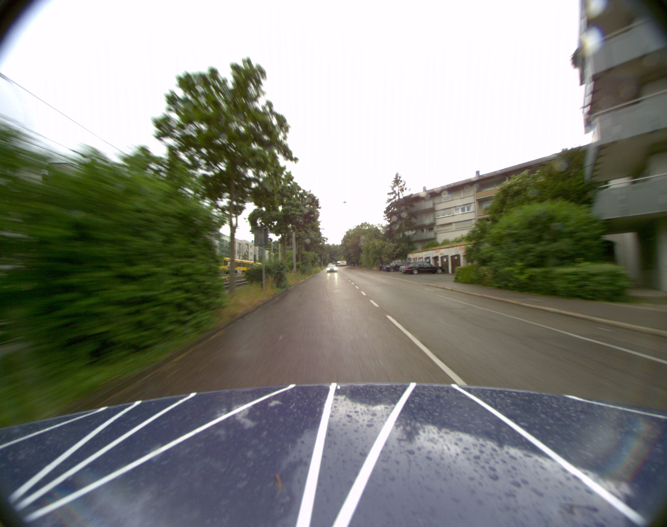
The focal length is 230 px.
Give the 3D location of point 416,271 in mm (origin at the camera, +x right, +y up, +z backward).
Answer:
(9617, -594, -27661)

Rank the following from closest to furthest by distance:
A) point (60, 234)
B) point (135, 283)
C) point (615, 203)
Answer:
point (60, 234), point (135, 283), point (615, 203)

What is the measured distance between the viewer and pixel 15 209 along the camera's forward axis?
2.61 m

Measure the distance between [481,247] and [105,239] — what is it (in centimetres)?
1601

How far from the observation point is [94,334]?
10.3 feet

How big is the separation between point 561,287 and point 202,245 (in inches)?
459

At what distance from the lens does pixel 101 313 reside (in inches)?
126

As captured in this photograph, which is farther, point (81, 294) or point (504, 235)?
point (504, 235)

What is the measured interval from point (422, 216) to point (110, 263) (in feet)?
159

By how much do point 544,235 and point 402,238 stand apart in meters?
33.1

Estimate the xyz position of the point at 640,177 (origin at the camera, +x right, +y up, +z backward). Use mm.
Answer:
(13722, 3961, -10532)

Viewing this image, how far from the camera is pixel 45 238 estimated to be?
2.47 metres

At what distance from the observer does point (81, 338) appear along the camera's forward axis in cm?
293

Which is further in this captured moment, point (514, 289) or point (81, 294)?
point (514, 289)

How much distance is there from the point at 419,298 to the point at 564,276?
510 centimetres

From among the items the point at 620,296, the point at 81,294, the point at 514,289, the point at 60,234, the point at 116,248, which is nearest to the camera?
the point at 60,234

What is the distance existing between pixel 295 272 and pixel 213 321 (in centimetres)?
1736

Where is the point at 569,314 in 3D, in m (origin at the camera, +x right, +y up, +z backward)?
(6.89, -1.41, -6.88)

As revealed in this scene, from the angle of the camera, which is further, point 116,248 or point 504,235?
point 504,235

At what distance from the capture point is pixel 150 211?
141 inches

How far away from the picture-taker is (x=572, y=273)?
8.37 m

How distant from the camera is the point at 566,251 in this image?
9.09m

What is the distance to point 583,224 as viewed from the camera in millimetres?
9339
